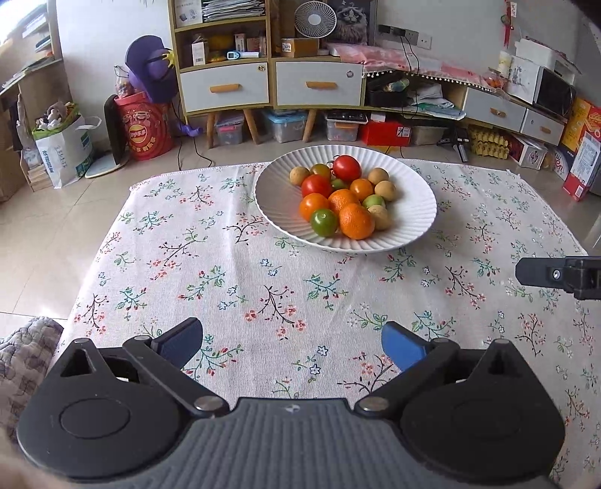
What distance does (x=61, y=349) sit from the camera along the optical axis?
0.201 metres

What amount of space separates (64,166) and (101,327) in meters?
1.344

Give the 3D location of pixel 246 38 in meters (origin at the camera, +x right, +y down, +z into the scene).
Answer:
(-0.193, -0.922, 0.904)

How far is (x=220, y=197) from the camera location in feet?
1.176

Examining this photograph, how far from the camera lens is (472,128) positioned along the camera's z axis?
1.144m

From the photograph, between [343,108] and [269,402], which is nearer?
[269,402]

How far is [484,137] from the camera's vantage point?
3.741 ft

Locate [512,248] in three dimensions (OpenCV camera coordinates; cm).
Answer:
(29.4, -1.2, 28.8)

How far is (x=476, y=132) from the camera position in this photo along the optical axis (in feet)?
3.751

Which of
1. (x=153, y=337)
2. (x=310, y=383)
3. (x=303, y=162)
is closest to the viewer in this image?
(x=310, y=383)

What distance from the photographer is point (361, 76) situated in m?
0.941

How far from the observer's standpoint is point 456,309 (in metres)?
0.235

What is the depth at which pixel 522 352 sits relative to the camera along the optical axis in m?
0.196

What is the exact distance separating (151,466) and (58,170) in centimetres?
158.1

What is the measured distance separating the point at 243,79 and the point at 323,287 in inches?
39.68

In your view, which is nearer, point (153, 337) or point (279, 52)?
point (153, 337)

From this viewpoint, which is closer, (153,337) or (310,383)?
(310,383)

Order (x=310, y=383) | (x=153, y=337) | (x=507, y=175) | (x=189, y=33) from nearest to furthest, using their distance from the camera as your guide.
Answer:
(x=310, y=383) < (x=153, y=337) < (x=507, y=175) < (x=189, y=33)

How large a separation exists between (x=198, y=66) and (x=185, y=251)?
3.153ft

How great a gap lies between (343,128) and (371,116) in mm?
144

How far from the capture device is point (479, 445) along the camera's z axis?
0.038m

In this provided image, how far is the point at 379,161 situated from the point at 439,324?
0.750ft

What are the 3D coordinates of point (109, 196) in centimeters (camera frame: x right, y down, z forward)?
(-76.1, -25.6, 97.2)
